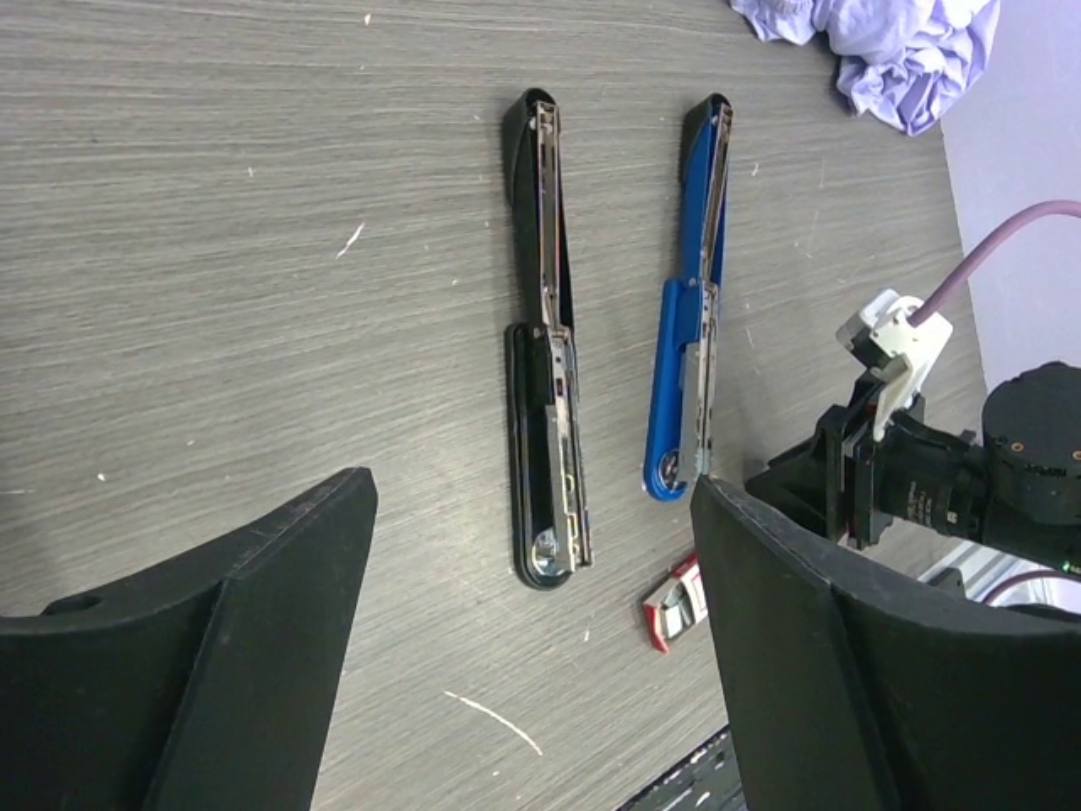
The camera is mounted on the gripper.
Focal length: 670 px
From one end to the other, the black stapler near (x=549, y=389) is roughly 29 cm.
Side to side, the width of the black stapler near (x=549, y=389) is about 4 cm.
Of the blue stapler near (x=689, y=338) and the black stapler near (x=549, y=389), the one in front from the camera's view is the black stapler.
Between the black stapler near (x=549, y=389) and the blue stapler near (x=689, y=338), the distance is 12 cm.
